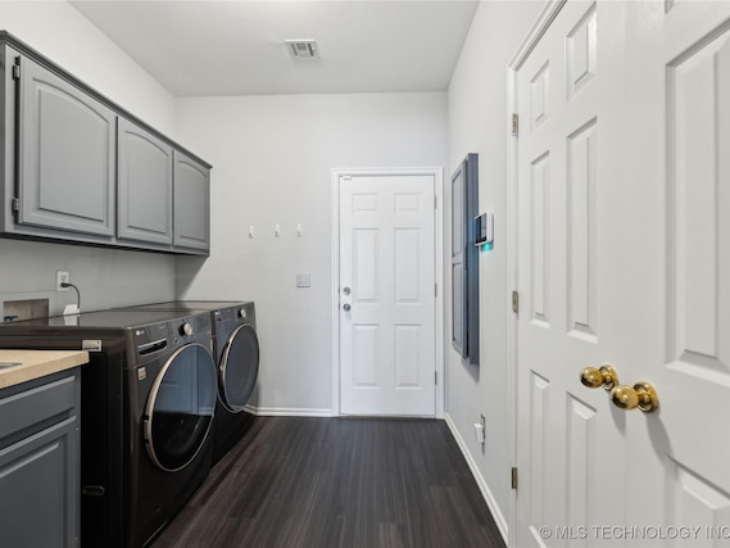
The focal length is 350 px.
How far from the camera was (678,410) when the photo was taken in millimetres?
661

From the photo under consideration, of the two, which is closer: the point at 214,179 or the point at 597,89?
the point at 597,89

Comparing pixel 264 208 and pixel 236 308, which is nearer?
pixel 236 308

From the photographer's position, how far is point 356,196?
2859 millimetres

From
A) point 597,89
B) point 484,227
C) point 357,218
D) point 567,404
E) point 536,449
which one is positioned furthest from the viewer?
point 357,218

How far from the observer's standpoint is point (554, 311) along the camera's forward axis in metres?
1.13

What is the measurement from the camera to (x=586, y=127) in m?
0.96

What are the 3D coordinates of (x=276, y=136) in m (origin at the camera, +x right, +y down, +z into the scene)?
(-0.74, -1.14, 2.88)

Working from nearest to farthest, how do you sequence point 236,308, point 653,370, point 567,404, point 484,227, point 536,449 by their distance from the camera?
1. point 653,370
2. point 567,404
3. point 536,449
4. point 484,227
5. point 236,308

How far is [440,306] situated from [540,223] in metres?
1.64

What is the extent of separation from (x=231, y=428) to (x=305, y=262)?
1.31 meters

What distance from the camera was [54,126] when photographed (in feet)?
4.77

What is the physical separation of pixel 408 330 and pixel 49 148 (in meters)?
2.39

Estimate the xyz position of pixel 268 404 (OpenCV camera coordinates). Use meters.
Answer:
(-0.80, 1.08, 2.87)

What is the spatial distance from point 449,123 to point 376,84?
25.7 inches

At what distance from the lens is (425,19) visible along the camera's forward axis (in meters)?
2.06

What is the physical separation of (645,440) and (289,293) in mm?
2473

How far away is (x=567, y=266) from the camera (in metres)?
1.06

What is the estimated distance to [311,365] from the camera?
9.42 feet

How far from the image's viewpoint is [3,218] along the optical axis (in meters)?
1.30

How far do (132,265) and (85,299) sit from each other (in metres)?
0.46

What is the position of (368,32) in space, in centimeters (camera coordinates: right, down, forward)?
(2, -150, 216)

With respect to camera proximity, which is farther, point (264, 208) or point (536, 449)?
point (264, 208)
